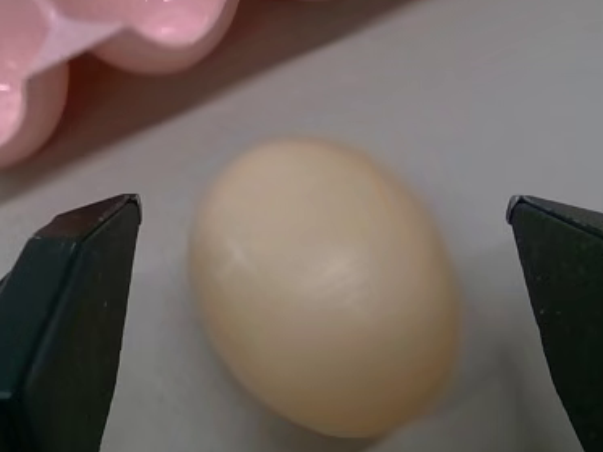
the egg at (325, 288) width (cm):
4
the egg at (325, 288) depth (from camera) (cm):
8
